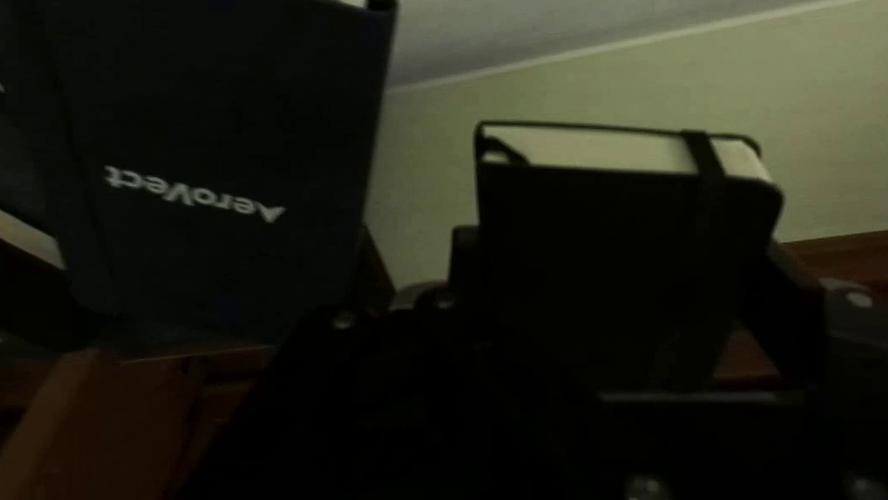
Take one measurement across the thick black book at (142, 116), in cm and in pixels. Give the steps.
Physical size: about 14.0 cm
Opposite edges: (5, 93), (371, 156)
Size in the image = sqrt((371 - 5)^2 + (156 - 93)^2) = 371 px
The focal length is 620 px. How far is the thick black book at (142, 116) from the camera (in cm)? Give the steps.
Distance = focal length * physical size / size in the image = 620 * 14.0 / 371 = 23.4 cm
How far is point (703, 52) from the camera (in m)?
0.261
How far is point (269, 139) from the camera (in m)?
0.249
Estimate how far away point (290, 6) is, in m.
0.210
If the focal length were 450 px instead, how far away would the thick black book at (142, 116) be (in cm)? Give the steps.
Distance = focal length * physical size / size in the image = 450 * 14.0 / 371 = 17.0 cm
